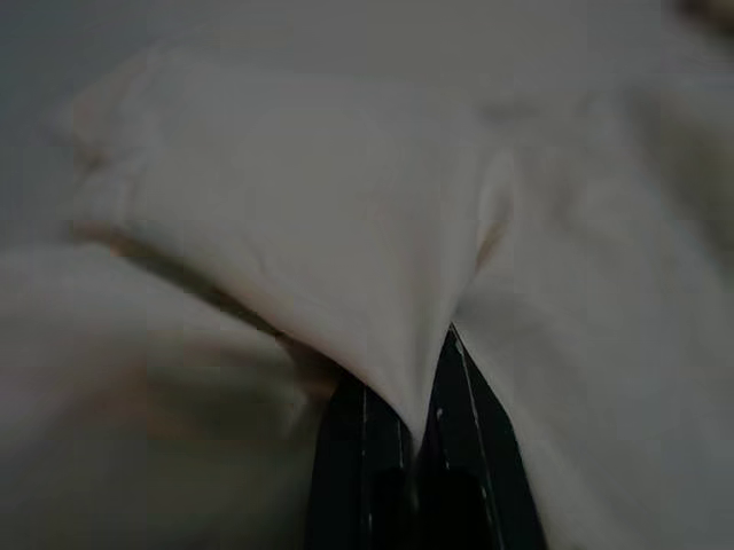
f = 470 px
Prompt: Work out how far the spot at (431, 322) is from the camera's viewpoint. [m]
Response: around 0.08 meters

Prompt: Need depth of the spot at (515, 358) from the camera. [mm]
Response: around 103 millimeters

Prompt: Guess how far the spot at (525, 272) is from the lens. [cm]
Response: around 12 centimeters

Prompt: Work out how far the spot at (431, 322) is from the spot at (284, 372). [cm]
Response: around 3 centimeters

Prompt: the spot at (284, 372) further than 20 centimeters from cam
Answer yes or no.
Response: no

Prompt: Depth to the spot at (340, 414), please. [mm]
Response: around 74 millimeters

